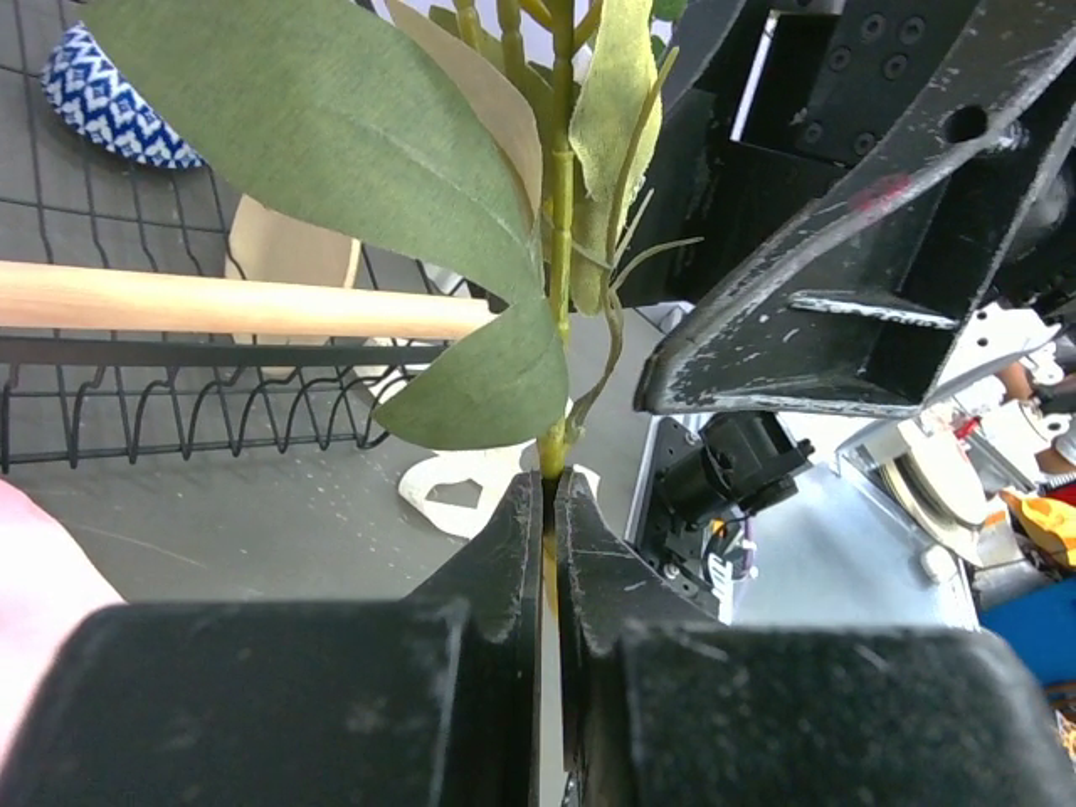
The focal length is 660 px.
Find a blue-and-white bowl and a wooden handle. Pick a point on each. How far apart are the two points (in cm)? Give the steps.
Blue-and-white bowl: at (88, 91), depth ≈ 41.7 cm
Wooden handle: at (42, 295), depth ≈ 18.6 cm
Offset in the image plane ≈ 22.6 cm
Depth offset = 41.7 - 18.6 = 23.1 cm
Total distance = sqrt(offset in the image plane^2 + depth offset^2) = sqrt(22.6^2 + 23.1^2) = 32.3 cm
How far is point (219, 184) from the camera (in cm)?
48.7
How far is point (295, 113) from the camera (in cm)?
8.5
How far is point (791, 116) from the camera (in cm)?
18.2
